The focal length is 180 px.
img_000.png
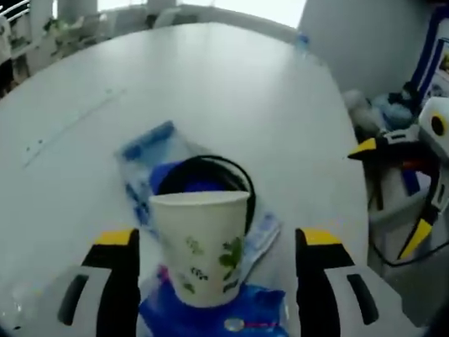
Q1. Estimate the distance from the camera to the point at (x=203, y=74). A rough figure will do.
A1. About 0.43 m.

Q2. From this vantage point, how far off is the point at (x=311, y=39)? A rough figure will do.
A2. About 1.44 m.

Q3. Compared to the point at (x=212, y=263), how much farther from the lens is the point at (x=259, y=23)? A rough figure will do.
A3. About 1.46 m.

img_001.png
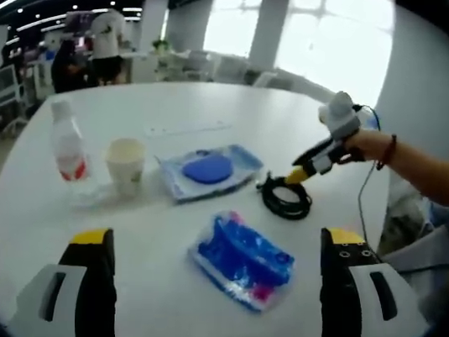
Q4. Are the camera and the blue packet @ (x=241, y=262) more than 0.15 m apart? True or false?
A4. True.

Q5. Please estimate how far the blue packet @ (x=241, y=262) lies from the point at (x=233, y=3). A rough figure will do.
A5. About 4.38 m.

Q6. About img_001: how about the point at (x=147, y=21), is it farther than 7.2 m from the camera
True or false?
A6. False.

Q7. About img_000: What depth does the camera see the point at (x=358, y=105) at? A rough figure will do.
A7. About 1.18 m.

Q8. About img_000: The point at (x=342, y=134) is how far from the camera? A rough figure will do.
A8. About 0.39 m.

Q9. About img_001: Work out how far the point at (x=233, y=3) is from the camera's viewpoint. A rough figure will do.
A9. About 2.62 m.

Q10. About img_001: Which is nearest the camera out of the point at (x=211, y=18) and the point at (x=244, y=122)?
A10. The point at (x=244, y=122).

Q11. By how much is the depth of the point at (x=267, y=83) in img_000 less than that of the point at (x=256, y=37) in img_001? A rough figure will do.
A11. 2.04 m.

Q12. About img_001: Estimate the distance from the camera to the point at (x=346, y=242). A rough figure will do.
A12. About 0.08 m.

